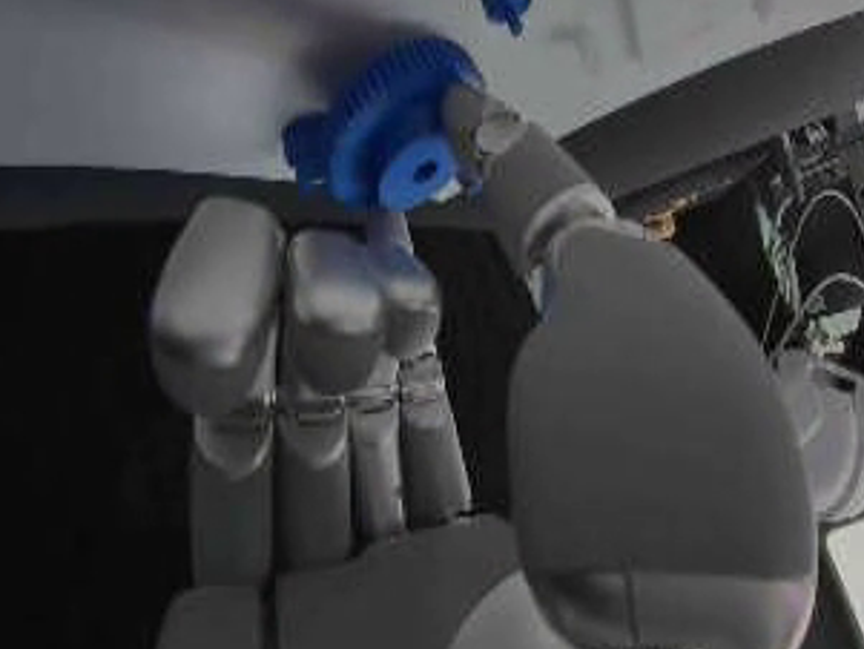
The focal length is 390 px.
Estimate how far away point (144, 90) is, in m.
0.083
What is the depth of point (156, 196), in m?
0.146
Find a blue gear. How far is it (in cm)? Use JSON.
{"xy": [383, 142], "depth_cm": 12.2}
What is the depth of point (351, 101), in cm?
11.3
